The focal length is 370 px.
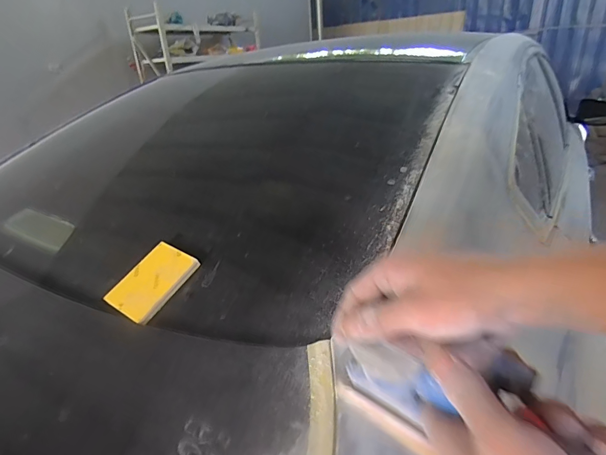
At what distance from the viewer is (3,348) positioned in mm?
394

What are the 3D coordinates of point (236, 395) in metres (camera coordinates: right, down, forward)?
(-0.060, 0.153, 0.336)

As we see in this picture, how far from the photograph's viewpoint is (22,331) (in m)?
0.419

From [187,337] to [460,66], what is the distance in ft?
2.498

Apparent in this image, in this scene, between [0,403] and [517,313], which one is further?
[0,403]

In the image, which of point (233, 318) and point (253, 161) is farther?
point (253, 161)

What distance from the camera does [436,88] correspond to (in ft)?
2.379

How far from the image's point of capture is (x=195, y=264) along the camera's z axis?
476 millimetres

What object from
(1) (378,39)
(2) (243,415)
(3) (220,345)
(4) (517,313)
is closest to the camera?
(4) (517,313)

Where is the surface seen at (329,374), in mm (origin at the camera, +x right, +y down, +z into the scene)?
(24, 136, 342)

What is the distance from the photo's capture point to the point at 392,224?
0.485 metres

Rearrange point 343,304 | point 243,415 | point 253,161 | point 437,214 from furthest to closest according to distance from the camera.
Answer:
point 253,161
point 437,214
point 243,415
point 343,304

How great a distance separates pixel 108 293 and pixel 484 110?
656mm

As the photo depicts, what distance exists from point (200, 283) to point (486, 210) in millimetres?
432

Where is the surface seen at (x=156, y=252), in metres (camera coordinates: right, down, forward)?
(-0.197, 0.034, 0.495)

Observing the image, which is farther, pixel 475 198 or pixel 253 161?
pixel 253 161

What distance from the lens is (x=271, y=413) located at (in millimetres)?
317

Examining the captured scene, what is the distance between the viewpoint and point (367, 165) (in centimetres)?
56.3

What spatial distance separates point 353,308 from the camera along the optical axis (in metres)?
0.281

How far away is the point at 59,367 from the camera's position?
35.6cm

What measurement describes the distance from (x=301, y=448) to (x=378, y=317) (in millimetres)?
129

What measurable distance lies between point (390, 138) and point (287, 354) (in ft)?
1.315

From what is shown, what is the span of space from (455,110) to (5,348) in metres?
0.710
